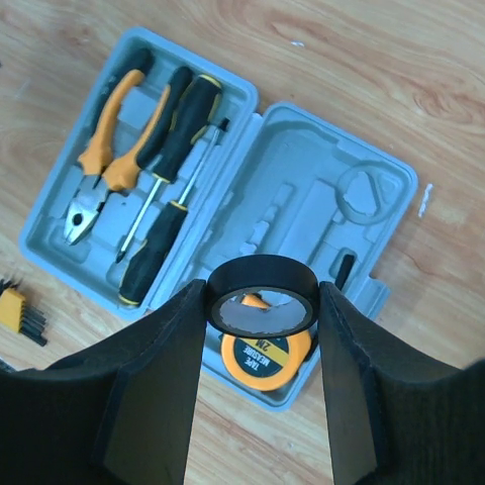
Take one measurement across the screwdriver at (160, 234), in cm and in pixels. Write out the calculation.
Real size ≈ 15.3 cm
Edge pixels: (125, 302), (220, 122)
Apparent size = √((220 - 125)² + (302 - 122)²) = 204 px
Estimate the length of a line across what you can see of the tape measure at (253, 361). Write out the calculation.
Real size ≈ 5.6 cm
Edge pixels: (225, 363), (302, 359)
Apparent size = √((302 - 225)² + (363 - 359)²) = 77 px
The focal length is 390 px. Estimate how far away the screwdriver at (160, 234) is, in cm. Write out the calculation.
Distance from the camera = focal length · real size / apparent size = 390 · 15.3 / 204 = 29.2 cm
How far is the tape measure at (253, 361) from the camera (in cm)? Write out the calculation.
Distance from the camera = focal length · real size / apparent size = 390 · 5.6 / 77 = 28.4 cm
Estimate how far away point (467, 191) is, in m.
0.290
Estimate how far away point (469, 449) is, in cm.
4.0
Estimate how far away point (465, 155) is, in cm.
29.0
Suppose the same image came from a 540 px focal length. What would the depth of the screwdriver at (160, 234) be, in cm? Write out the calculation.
Distance from the camera = focal length · real size / apparent size = 540 · 15.3 / 204 = 40.5 cm
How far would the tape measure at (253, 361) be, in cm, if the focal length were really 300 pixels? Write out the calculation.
Distance from the camera = focal length · real size / apparent size = 300 · 5.6 / 77 = 21.8 cm
